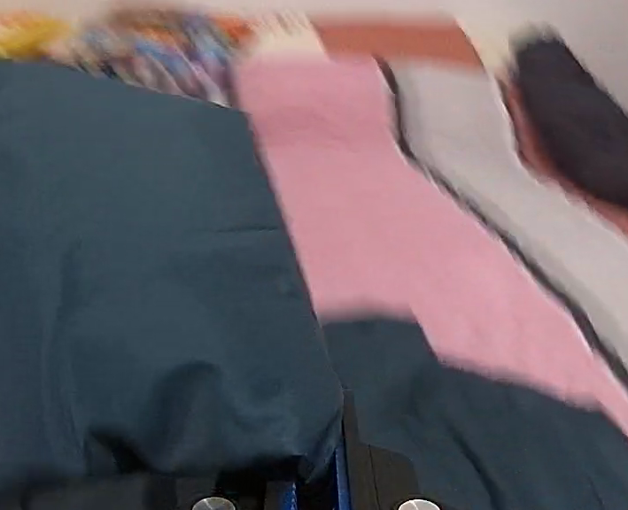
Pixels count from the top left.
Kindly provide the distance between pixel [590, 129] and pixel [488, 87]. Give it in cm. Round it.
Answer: 32 cm.
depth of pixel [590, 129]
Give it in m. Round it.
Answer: 1.18 m.
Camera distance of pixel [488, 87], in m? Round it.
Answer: 1.38 m.
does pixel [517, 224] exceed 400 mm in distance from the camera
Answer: Yes.
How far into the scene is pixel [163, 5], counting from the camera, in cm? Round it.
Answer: 135 cm.
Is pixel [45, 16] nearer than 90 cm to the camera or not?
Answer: No.
